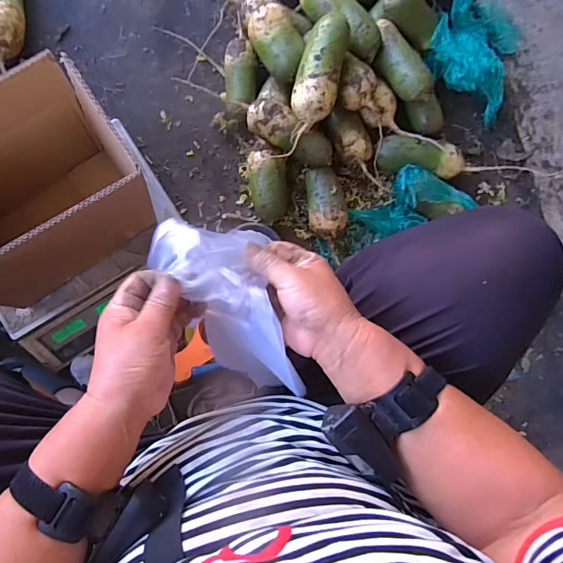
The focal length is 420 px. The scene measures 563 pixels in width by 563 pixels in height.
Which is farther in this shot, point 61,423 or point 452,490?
point 452,490

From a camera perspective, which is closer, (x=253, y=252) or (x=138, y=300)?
(x=138, y=300)

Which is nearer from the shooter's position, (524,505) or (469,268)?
(524,505)

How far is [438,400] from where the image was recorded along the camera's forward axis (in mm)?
359

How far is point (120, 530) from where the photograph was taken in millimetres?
298

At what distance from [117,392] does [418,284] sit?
0.955ft

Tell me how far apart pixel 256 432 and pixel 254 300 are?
0.385 ft

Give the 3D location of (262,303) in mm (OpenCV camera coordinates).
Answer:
(-19, 20, 365)

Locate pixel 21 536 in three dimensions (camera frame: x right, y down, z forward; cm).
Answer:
(-17.8, 17.4, 25.7)

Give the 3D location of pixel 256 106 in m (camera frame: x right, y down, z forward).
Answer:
(-0.049, -0.296, 0.725)

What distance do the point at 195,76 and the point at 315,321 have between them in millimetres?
662

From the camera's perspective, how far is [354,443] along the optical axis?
0.338 m

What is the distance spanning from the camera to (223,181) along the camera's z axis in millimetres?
812

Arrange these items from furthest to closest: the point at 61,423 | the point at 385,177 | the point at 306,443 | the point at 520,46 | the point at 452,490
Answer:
the point at 520,46
the point at 385,177
the point at 306,443
the point at 452,490
the point at 61,423

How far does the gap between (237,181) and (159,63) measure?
279 mm

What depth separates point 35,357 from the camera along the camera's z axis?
0.663 metres

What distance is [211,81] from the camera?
0.828 m

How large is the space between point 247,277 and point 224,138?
1.692 feet

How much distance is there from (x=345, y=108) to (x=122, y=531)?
73.2 centimetres

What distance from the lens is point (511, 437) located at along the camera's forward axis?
13.67 inches

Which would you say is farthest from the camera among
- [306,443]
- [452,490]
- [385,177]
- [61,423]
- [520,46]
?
[520,46]

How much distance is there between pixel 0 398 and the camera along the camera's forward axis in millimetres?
351

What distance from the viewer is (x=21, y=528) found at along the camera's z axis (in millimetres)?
260
